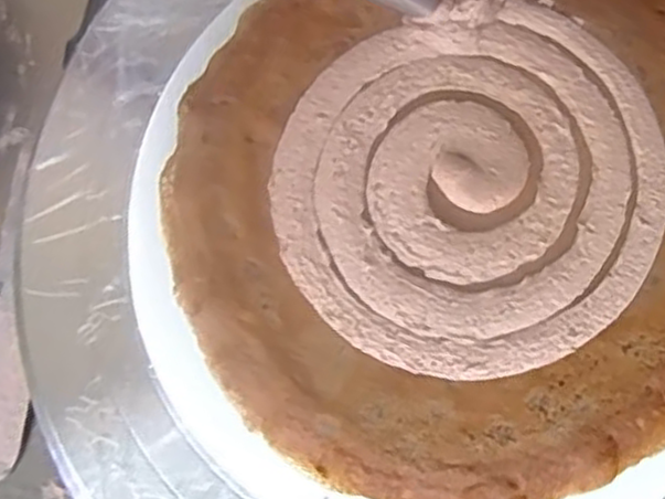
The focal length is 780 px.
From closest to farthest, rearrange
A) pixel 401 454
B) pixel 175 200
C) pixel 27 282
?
pixel 401 454 → pixel 175 200 → pixel 27 282

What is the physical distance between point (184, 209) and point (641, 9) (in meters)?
0.15

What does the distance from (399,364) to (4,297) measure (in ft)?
0.83

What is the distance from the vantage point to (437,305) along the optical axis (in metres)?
0.22

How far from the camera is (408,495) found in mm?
220

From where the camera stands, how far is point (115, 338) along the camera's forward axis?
10.63 inches

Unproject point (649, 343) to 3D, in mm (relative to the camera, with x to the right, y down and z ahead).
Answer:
(89, 27, 209)

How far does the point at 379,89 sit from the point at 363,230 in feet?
0.14

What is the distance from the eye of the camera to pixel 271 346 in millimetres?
227

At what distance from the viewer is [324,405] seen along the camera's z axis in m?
0.22

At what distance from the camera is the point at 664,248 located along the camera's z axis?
212mm

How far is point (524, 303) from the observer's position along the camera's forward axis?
8.42 inches

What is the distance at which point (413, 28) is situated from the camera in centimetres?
23.3

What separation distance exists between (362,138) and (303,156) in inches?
0.70

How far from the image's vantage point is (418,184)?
22.2cm

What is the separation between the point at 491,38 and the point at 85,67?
0.14 m

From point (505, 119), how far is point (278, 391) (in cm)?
10.1

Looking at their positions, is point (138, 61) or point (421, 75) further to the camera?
point (138, 61)

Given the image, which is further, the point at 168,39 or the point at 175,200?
the point at 168,39

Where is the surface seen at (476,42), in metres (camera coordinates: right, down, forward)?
(0.044, -0.063, 0.230)

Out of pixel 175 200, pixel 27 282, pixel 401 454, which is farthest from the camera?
pixel 27 282

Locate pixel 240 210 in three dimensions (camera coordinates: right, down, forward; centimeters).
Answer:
(-2.5, -1.2, 23.4)
